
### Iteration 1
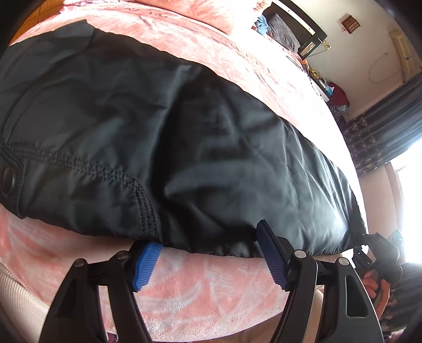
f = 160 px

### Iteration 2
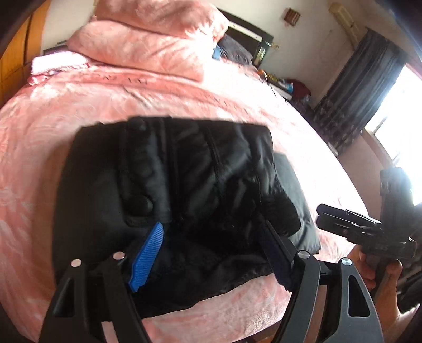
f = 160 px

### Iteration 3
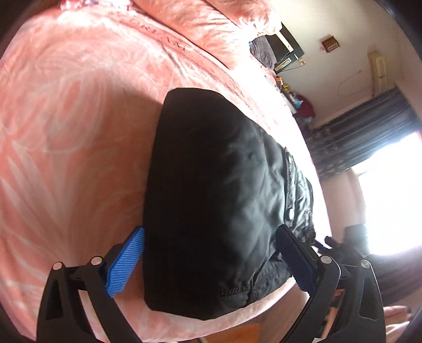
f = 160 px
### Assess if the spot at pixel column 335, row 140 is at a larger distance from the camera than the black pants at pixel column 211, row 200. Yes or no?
Yes.

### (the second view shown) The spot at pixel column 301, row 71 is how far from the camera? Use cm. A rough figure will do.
It's about 174 cm away.

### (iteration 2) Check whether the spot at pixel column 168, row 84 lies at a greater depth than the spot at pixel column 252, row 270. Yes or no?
Yes.

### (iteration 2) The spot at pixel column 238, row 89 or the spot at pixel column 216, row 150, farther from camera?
That's the spot at pixel column 238, row 89.

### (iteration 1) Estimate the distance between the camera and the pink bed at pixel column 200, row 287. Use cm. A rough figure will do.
Somewhere near 11 cm.

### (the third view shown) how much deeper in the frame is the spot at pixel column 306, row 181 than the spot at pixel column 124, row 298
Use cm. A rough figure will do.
I'd say 18 cm.

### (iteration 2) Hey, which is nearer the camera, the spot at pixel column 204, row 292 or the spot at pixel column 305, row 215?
Pretty sure it's the spot at pixel column 204, row 292.

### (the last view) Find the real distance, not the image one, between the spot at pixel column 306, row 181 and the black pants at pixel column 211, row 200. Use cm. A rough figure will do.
Straight line: 24 cm.

